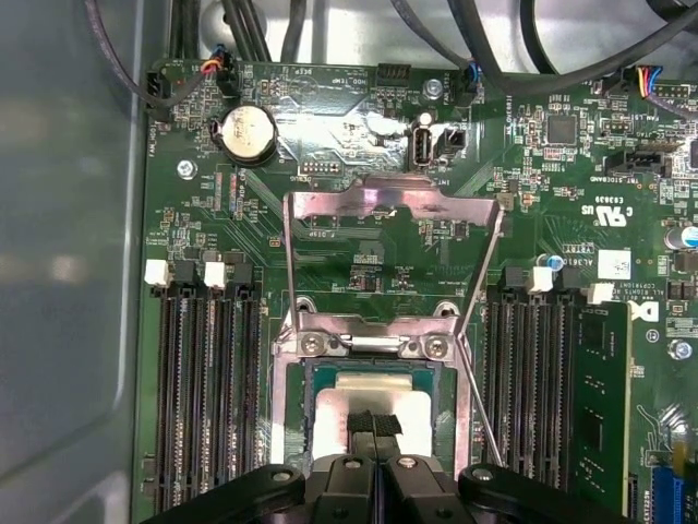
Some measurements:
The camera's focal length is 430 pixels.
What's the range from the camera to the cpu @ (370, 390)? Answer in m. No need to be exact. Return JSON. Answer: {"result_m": 0.16}
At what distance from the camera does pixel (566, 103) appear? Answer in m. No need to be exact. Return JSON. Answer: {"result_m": 0.17}
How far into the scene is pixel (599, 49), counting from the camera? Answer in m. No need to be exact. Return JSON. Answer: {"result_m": 0.19}
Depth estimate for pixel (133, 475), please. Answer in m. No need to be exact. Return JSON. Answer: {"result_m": 0.17}
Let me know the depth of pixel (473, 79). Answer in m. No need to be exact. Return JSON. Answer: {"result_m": 0.15}
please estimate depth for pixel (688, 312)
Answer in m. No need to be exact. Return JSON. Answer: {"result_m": 0.17}
